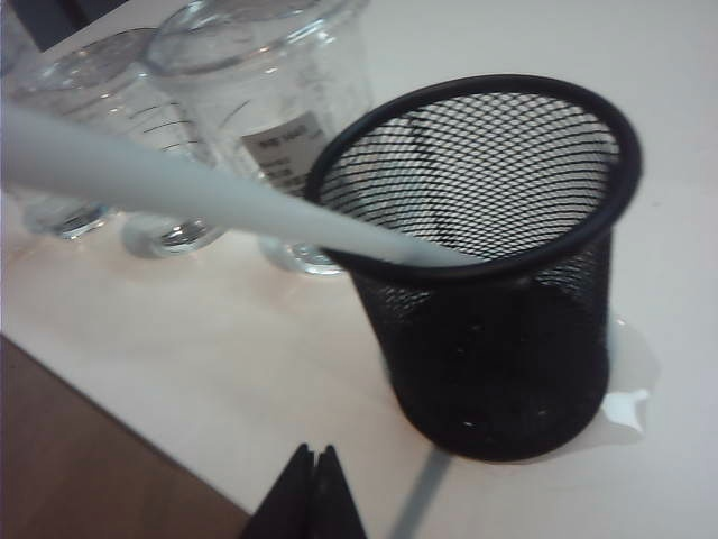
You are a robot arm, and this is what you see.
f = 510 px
* **the spot at x=513, y=143 camera depth:** 0.17 meters
* **camera-nearest of the spot at x=678, y=283 and the spot at x=571, y=71:** the spot at x=678, y=283
* **the spot at x=371, y=117 vs the spot at x=110, y=230 nearer:** the spot at x=371, y=117
* **the spot at x=650, y=24 observed depth:** 0.35 meters
* **the spot at x=81, y=282 range from camera:** 0.33 meters
